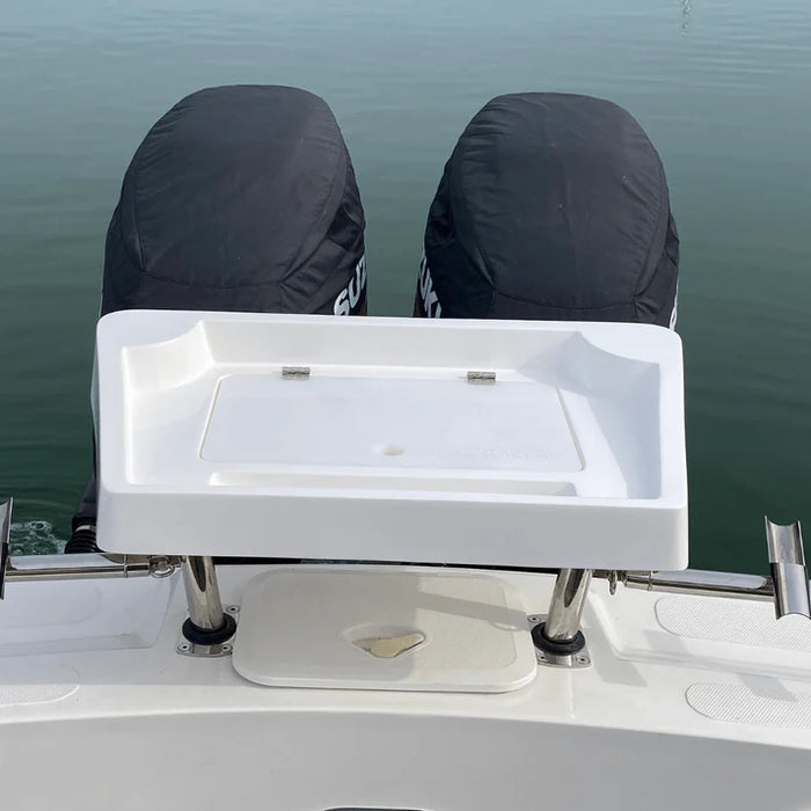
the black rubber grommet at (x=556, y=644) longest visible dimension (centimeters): 9
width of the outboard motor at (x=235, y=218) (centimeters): 56
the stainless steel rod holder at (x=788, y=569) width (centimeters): 5
